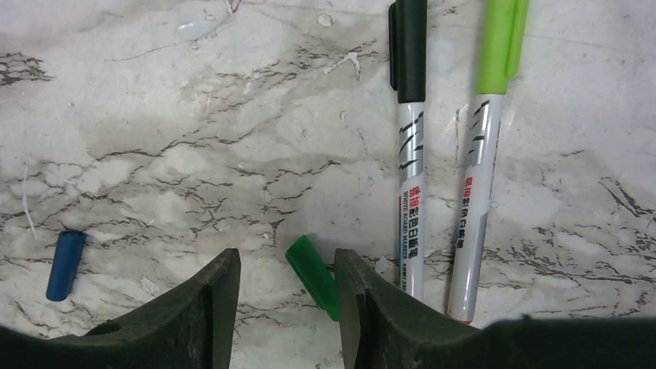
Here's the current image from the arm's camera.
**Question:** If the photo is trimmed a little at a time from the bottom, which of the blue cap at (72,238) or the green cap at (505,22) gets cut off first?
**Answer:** The blue cap.

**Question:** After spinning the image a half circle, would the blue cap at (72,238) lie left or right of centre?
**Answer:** Right.

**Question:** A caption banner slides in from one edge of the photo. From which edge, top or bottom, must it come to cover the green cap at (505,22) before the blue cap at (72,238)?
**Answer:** Top.

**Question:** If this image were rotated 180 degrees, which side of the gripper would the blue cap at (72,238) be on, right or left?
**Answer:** Right.

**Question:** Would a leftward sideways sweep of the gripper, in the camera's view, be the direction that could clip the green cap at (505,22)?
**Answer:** No.

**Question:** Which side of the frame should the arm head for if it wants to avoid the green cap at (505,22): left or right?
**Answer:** Left.

